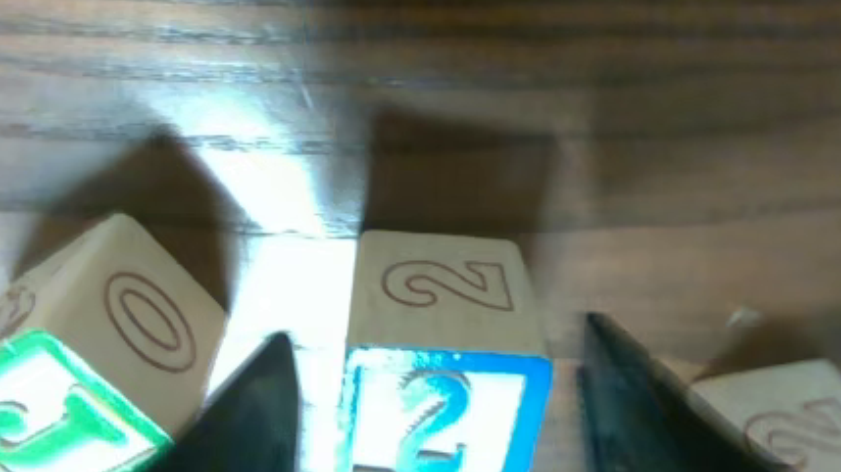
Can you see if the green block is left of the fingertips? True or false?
true

